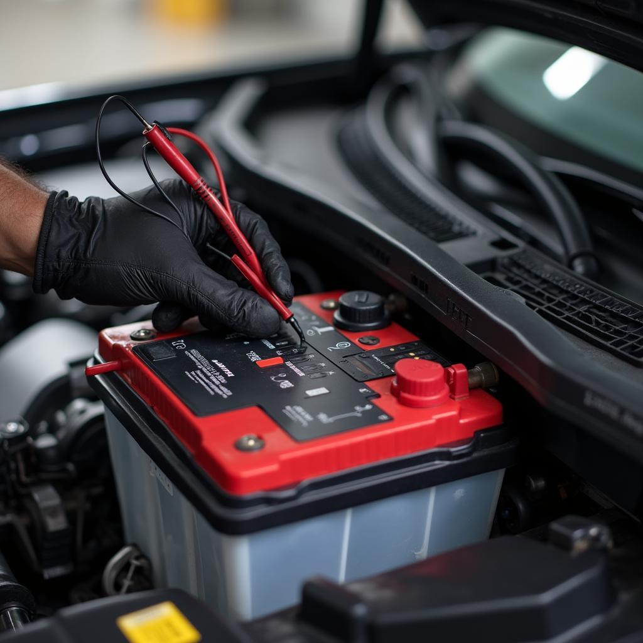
Q: How wide is the car battery from the gripper's point of view? Tell me briefly.
A: Edge to edge, the car battery spans 18.6 cm.
Q: Let's figure out how wide the black nitrile glove is. Answer in a sentence.
A: Side to side, the width of the black nitrile glove is about 10.4 cm.
Q: Of the two, the red multimeter probe and the red plastic housing, which one is farther back? Answer in a sentence.
A: Between the red multimeter probe and the red plastic housing, the greater distance from the camera belongs to the red multimeter probe.
Q: Give an estimate of the overall length of the red plastic housing. Answer in a sentence.
A: At its longest, the red plastic housing measures roughly 24.1 cm.
Q: What is the true length of the red multimeter probe, not its size in pixels? Answer in a sentence.
A: The actual length of the red multimeter probe is close to 21.2 cm.
